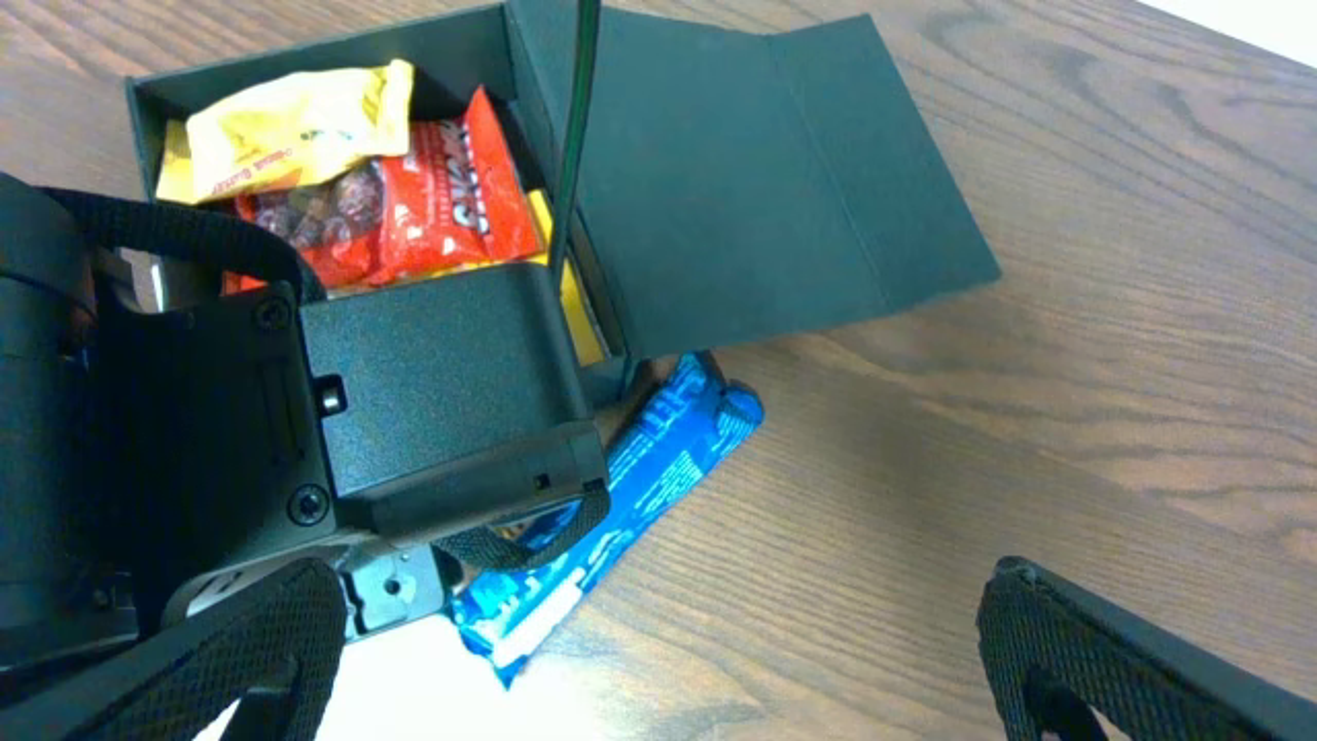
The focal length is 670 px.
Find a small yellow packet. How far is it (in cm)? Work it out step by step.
Location: (285, 134)
Edge pixels: (164, 151), (408, 112)
Size in the image = sqrt((408 - 164)^2 + (151 - 112)^2) = 247 px
True size: about 11.6 cm
Depth = focal length * true size / size in the image = 670 * 11.6 / 247 = 31.5 cm
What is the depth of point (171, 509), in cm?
11.8
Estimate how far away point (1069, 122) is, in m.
0.440
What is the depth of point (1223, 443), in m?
0.388
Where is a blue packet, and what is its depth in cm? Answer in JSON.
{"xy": [702, 414], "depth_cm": 32.2}
